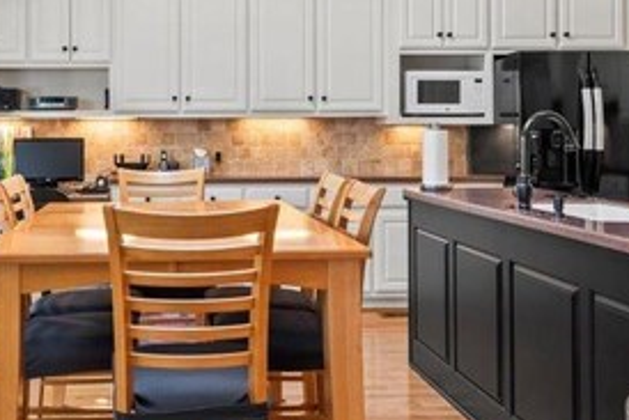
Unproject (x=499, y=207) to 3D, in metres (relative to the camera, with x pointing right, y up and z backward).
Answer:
(0.71, 0.03, -2.97)

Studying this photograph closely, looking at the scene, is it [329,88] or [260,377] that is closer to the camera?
[260,377]

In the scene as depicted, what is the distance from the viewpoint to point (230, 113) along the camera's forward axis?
4.87 metres

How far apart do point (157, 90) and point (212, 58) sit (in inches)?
18.1

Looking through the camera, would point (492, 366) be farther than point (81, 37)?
No

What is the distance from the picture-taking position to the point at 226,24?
4.78m

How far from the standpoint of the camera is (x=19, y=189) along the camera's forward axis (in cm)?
286

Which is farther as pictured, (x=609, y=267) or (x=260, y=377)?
(x=609, y=267)

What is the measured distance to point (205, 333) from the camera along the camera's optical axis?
1738 mm

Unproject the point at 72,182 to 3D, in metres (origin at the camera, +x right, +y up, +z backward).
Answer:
(-1.73, 0.19, -4.67)

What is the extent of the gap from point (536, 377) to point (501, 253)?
0.47 m

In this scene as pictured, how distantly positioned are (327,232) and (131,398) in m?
0.85

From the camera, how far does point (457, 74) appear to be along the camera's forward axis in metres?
5.06

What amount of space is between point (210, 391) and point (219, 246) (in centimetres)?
38

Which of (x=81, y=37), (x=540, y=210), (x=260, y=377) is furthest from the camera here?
(x=81, y=37)

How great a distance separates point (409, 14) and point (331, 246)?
3.33 m

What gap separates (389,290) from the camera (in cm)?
505

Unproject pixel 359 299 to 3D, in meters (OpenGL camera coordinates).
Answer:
(0.11, -0.25, -2.06)

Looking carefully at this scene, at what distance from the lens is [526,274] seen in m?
2.75

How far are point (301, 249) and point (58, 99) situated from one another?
3297mm

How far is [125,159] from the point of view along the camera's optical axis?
4.94m

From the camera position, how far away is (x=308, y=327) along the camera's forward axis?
2.23 m

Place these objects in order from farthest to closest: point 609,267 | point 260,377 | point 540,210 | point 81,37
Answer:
point 81,37
point 540,210
point 609,267
point 260,377
